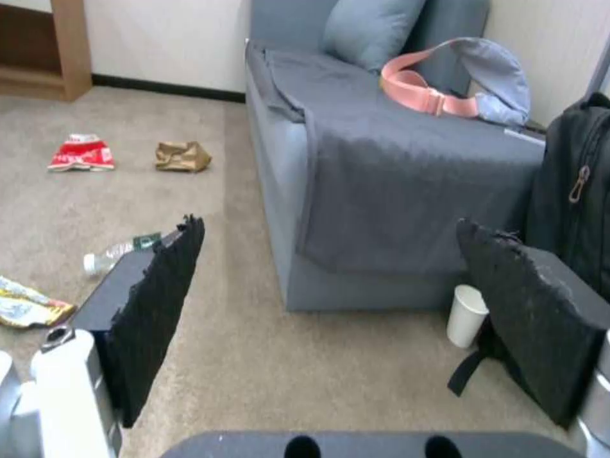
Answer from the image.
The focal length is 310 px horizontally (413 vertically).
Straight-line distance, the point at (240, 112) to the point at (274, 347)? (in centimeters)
I'd say 137.4 centimeters.
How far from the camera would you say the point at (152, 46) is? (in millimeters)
Close to 1708 millimeters.
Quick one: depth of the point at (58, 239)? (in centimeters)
About 72.8 centimeters.
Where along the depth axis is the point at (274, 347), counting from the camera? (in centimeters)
The point at (274, 347) sits about 61.2 centimeters away.
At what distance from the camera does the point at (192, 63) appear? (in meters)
Its depth is about 1.786 meters.
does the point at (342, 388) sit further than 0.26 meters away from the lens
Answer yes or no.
Yes.
